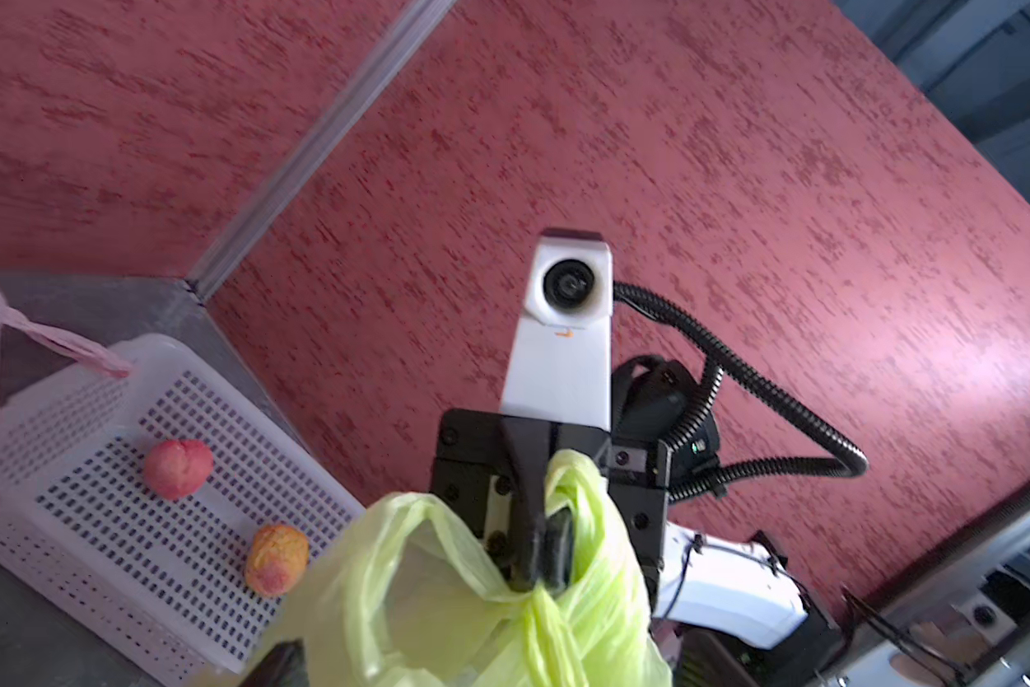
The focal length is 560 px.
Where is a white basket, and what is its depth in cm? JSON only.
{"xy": [67, 460], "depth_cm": 53.4}
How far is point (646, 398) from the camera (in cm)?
30.8
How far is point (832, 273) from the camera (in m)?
0.738
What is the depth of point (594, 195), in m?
0.803
